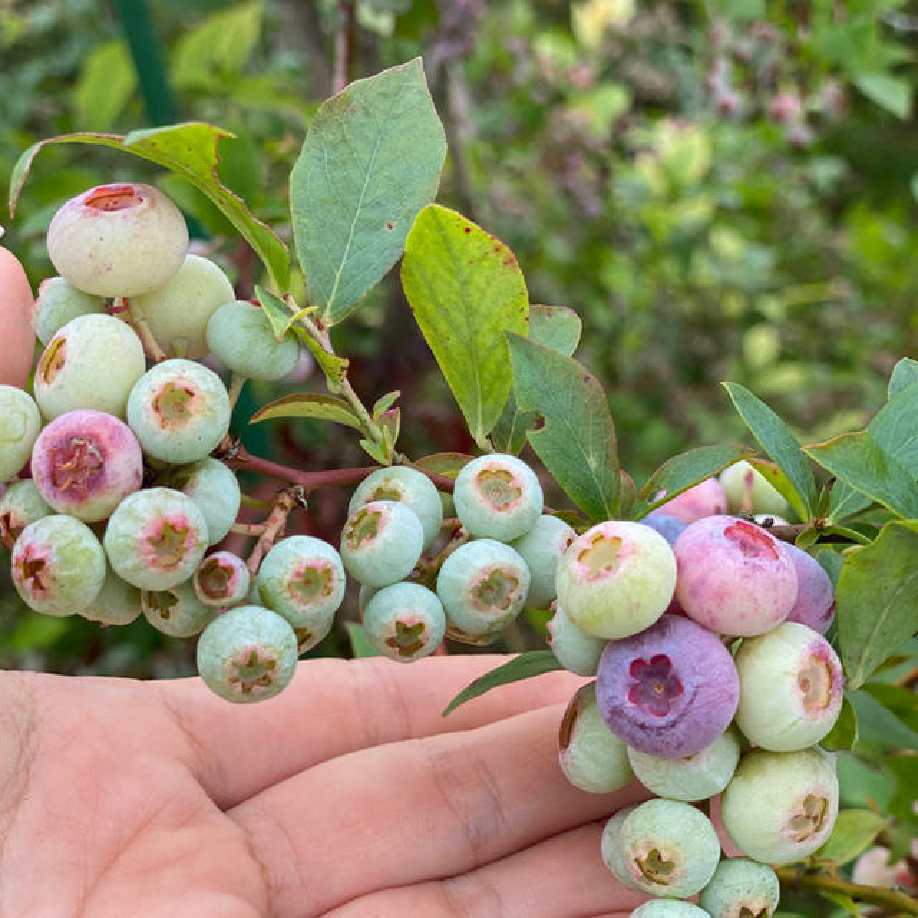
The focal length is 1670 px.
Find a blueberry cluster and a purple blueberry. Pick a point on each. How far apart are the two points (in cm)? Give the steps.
Blueberry cluster: at (465, 568), depth ≈ 19.8 cm
Purple blueberry: at (667, 687), depth ≈ 19.0 cm
Gap in the image plane ≈ 2.6 cm
Depth gap = 19.8 − 19.0 = 0.8 cm
Total distance = √(gap in the image plane² + depth gap²) = √(2.6² + 0.8²) = 2.7 cm
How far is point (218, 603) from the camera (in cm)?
19.2
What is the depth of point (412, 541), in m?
0.196
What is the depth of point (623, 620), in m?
0.187
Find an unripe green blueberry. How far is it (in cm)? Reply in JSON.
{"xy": [118, 240], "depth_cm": 19.3}
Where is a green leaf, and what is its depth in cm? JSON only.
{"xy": [184, 162], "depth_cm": 19.2}
